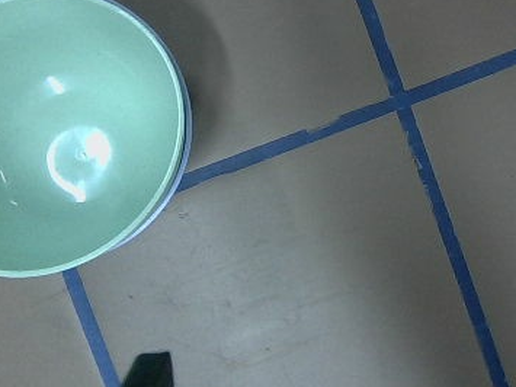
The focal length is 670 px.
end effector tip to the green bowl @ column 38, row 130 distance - 32 cm
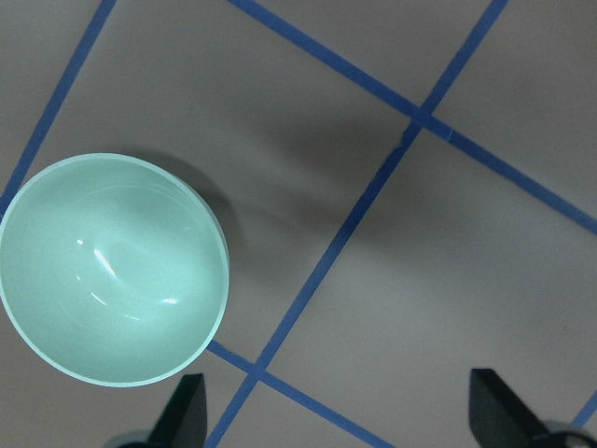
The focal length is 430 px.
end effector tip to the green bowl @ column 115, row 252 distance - 23 cm
